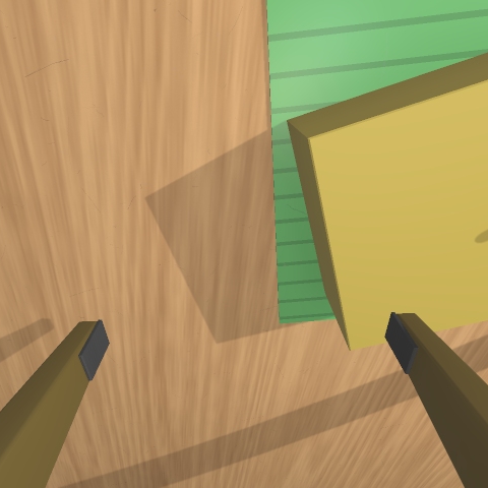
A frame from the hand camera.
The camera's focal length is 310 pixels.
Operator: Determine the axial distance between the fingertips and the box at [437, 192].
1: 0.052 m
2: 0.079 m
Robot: 2
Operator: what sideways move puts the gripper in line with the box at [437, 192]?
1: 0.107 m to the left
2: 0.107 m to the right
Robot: 2
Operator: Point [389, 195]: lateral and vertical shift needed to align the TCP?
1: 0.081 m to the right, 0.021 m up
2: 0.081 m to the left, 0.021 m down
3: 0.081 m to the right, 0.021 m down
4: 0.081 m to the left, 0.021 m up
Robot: 1
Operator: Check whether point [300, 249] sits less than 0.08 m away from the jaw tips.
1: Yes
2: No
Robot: 2
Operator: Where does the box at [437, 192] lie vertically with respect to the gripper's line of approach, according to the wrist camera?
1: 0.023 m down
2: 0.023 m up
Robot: 2
